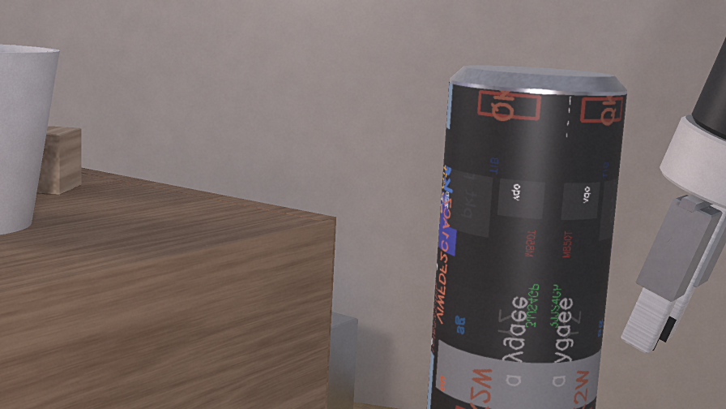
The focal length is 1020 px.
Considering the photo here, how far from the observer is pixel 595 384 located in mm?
314

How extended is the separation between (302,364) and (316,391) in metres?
0.023

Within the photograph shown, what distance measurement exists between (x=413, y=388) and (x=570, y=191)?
8.686 feet

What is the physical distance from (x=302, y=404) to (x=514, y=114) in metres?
0.312

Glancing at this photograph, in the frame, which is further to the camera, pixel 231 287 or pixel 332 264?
pixel 332 264

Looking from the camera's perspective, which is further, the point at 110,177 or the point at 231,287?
the point at 110,177

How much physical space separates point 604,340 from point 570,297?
2518 millimetres

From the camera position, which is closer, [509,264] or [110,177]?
[509,264]

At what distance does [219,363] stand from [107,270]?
0.302ft

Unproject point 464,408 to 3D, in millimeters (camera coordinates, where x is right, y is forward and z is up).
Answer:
(30, 306, -61)

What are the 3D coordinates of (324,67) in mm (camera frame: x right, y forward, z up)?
(-105, 2797, 373)

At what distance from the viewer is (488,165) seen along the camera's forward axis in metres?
0.292

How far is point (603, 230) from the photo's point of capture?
29.9cm

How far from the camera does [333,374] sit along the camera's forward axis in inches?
105.09

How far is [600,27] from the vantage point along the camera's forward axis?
2595 millimetres

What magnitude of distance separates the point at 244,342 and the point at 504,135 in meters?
0.257

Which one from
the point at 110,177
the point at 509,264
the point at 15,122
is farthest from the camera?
the point at 110,177

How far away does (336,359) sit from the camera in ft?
8.763

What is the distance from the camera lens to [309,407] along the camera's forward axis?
1.849 ft

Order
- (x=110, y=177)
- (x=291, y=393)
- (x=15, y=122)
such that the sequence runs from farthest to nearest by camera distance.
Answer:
1. (x=110, y=177)
2. (x=291, y=393)
3. (x=15, y=122)

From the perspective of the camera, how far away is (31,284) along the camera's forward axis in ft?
1.316

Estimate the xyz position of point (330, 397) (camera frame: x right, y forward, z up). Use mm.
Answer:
(-86, 2673, -503)

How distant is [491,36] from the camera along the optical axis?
8.755ft
